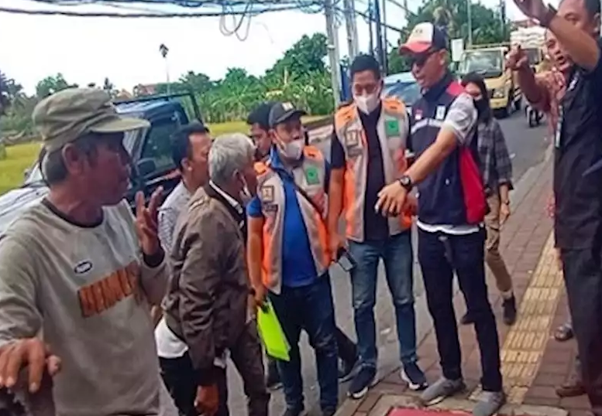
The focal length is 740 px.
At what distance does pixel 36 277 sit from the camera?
218 cm

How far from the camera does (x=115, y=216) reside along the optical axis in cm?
255

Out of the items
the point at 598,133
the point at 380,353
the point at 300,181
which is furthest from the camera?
the point at 380,353

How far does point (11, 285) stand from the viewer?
2104 mm

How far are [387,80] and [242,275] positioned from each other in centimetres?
1479

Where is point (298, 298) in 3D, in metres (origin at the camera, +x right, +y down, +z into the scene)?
(-0.01, 0.52, 4.25)

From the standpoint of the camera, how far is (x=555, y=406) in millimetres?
3822

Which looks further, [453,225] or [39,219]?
[453,225]

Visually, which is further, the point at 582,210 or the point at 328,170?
the point at 328,170

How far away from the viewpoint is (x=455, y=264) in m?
3.82

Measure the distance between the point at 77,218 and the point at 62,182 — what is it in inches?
4.6

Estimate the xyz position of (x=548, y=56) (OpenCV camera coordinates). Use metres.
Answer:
(1.23, -0.76, 3.65)

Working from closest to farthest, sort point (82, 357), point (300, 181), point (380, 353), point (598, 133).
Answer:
point (82, 357), point (598, 133), point (300, 181), point (380, 353)

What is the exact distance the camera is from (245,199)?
3930 mm

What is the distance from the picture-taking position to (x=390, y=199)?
328 cm

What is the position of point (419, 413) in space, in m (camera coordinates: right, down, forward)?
(0.63, 1.09, 3.89)

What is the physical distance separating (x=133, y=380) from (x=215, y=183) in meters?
1.39

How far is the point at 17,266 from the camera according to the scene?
2146 millimetres

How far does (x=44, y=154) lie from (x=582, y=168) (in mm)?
2023

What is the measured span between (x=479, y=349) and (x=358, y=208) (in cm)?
107

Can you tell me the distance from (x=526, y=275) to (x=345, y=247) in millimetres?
2638

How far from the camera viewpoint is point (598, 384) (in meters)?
2.93

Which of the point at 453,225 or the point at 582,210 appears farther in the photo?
the point at 453,225
